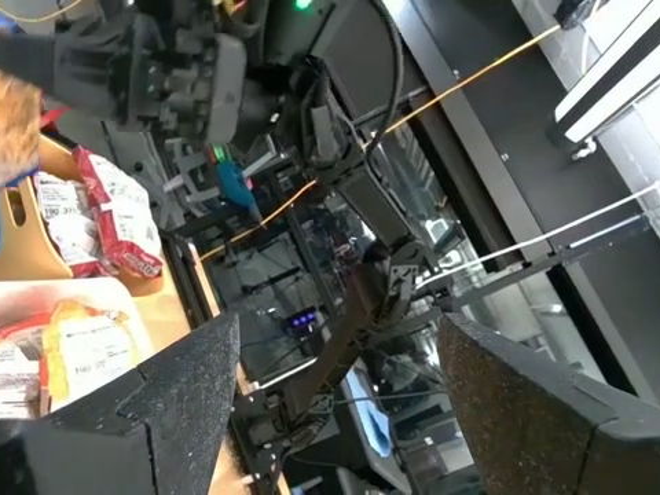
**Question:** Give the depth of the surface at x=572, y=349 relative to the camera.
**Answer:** 10.5 ft.

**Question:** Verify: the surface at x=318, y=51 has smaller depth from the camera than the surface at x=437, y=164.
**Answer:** Yes.

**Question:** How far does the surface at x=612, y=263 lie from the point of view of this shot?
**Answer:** 9.9 ft.

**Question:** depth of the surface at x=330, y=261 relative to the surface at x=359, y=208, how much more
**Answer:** 9.8 ft.

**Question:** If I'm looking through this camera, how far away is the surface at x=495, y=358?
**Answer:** 0.3 ft.

